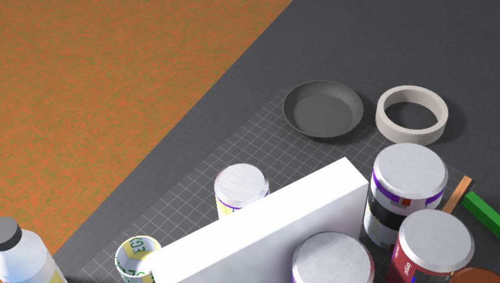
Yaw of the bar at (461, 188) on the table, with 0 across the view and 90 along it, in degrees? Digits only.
52
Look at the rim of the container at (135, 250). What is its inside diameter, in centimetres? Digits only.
5
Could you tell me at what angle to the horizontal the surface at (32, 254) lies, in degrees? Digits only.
65
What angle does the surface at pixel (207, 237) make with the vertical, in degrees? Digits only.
90
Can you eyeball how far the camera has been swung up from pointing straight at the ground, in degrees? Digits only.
42
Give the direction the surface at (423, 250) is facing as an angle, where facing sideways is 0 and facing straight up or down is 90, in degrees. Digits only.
90
